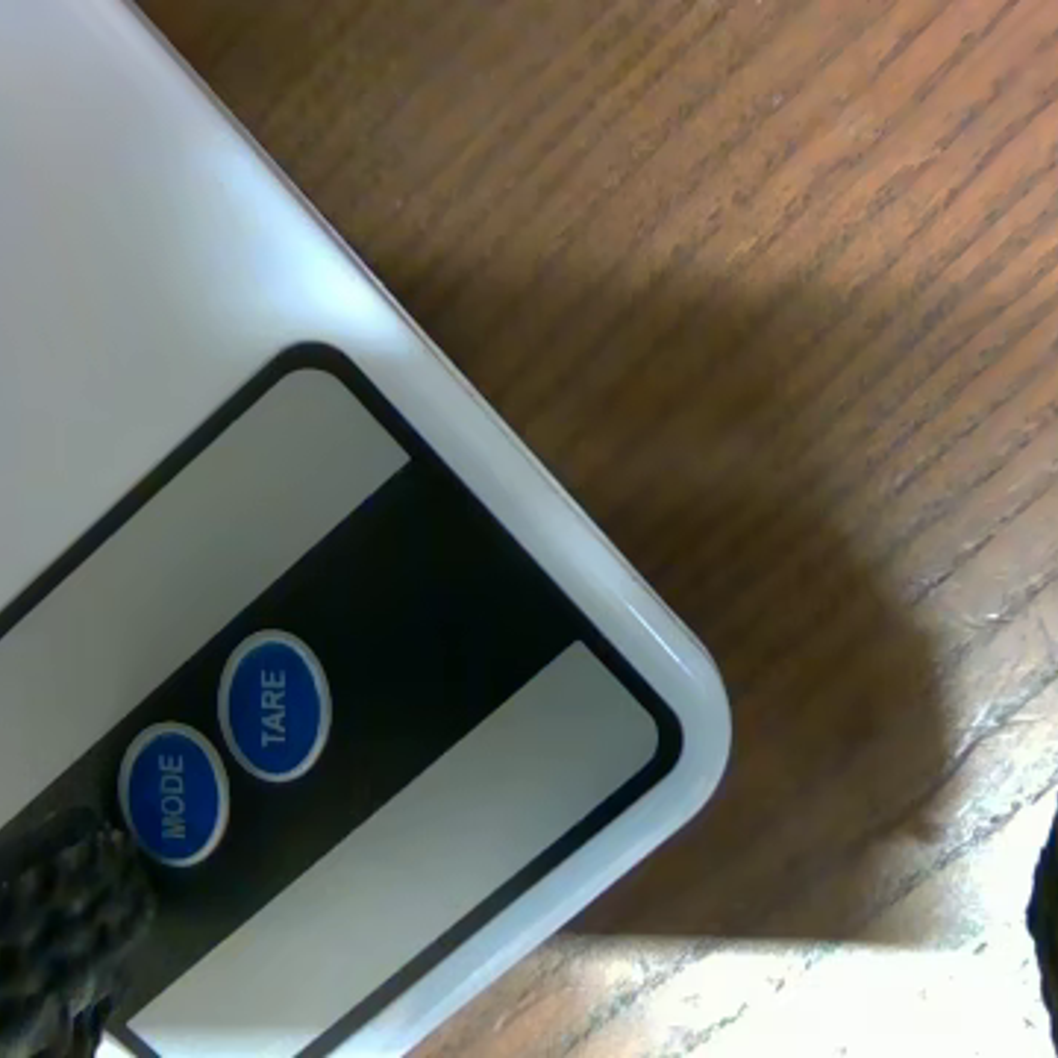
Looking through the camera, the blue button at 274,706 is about 9 cm away.
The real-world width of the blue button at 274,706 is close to 1 cm.
